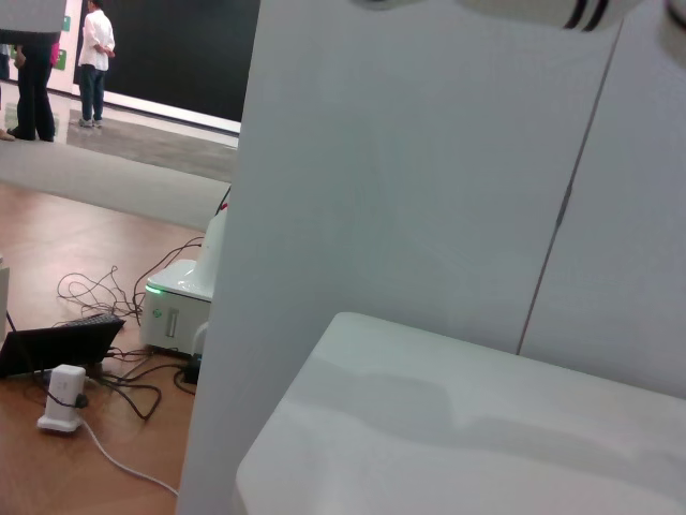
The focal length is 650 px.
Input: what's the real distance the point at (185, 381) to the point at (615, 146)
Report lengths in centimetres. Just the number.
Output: 154.6
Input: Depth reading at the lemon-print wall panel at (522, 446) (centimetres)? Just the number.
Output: not in this picture
